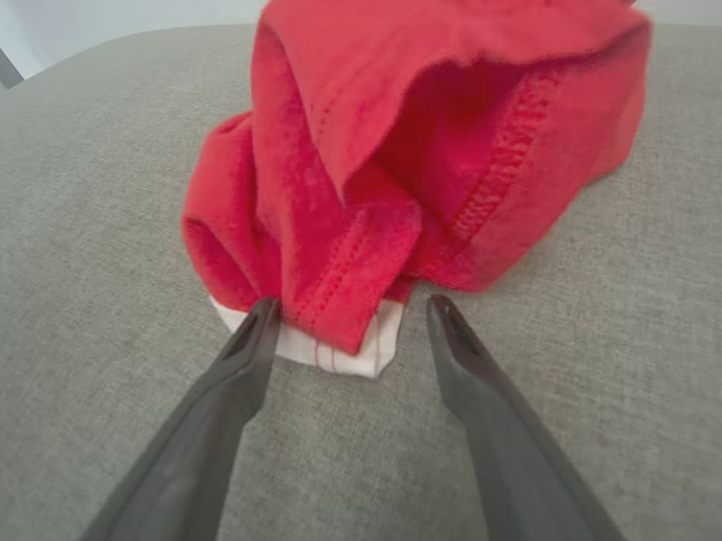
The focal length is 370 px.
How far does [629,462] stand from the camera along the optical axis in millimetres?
74

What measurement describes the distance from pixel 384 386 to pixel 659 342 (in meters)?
0.070

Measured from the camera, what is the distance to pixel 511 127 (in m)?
0.070

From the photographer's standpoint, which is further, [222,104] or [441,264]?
[222,104]

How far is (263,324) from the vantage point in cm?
9.7

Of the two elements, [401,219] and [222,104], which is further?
[222,104]

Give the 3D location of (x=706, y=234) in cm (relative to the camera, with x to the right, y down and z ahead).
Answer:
(10.1, -1.1, 10.4)

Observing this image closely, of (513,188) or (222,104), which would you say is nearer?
(513,188)

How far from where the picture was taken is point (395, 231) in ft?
0.305

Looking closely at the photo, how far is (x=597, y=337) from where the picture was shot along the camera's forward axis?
0.091m

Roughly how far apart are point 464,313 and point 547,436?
0.043m

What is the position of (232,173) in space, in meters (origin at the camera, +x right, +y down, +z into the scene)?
(-0.036, -0.027, 0.107)

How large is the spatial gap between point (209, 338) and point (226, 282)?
2.1cm

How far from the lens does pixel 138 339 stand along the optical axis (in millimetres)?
124

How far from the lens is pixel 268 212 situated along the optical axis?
0.331 feet

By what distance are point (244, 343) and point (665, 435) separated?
3.95 inches

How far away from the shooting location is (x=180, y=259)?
142mm
